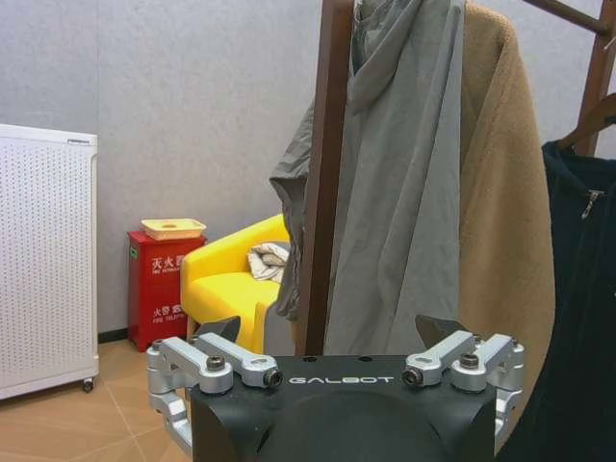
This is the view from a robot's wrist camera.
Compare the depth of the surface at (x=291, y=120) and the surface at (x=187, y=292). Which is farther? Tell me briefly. The surface at (x=291, y=120) is farther.
